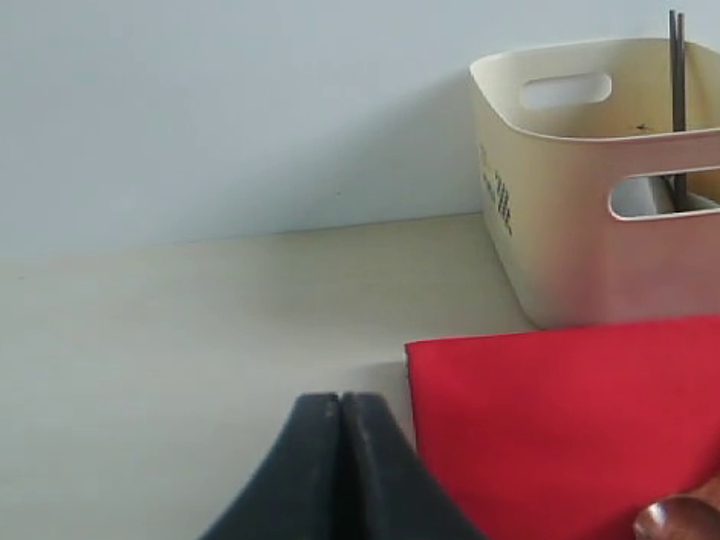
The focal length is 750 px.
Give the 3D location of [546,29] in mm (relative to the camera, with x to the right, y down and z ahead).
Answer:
(151, -195, 612)

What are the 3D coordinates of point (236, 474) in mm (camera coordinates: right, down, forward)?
(-68, 112, 416)

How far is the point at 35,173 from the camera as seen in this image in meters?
0.64

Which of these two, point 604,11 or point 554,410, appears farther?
point 604,11

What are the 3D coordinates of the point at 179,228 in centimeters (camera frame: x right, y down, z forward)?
(-16.4, -3.8, 68.1)

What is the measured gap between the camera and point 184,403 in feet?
1.56

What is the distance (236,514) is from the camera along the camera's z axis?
0.265 feet

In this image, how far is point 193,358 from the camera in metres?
0.52

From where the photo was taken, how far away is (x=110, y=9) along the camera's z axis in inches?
22.77

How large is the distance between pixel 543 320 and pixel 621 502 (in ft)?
0.54

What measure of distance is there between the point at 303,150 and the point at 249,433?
0.937ft

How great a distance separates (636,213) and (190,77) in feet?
1.18

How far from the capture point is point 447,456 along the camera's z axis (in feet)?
1.29

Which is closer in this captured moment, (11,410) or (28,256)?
(11,410)

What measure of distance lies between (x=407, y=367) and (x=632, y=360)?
0.14 meters

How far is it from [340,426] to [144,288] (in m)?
0.55

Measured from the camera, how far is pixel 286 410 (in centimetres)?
46.1

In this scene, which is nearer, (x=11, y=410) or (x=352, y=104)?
(x=11, y=410)

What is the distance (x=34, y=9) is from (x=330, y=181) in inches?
10.73

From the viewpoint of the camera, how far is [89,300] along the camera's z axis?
2.002 feet

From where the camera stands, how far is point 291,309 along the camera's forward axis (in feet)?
1.86

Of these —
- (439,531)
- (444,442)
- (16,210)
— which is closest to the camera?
(439,531)

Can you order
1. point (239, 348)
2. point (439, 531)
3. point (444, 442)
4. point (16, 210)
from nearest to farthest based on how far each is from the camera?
1. point (439, 531)
2. point (444, 442)
3. point (239, 348)
4. point (16, 210)
